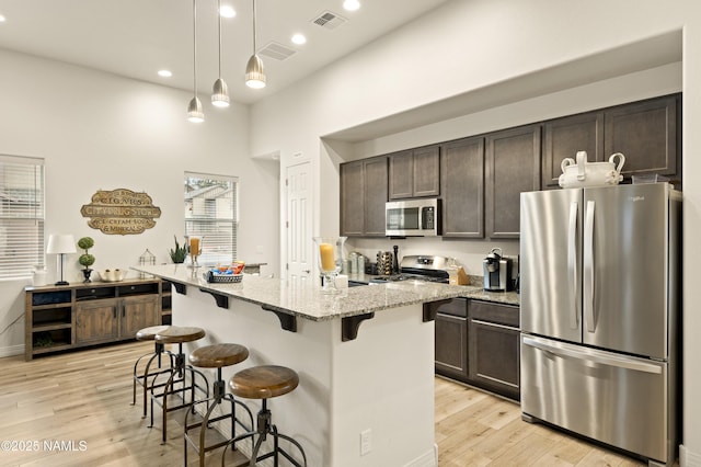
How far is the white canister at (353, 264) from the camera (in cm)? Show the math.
Edges: (353, 251), (353, 274)
Physical size ≈ 29.8 cm
Size in the image = 274 − 251 = 23 px
Focal length ≈ 420 px
Depth = focal length × physical size ÷ size in the image = 420 × 29.8 ÷ 23 = 544.2 cm
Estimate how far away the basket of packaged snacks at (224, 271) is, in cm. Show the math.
Edges: (204, 274), (243, 273)
Physical size ≈ 27.9 cm
Size in the image = √((243 − 204)² + (274 − 273)²) = 39 px
Depth = focal length × physical size ÷ size in the image = 420 × 27.9 ÷ 39 = 300.5 cm
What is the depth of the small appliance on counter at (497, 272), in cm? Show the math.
Edges: (497, 247), (497, 292)
Physical size ≈ 39.9 cm
Size in the image = 292 − 247 = 45 px
Depth = focal length × physical size ÷ size in the image = 420 × 39.9 ÷ 45 = 372.4 cm
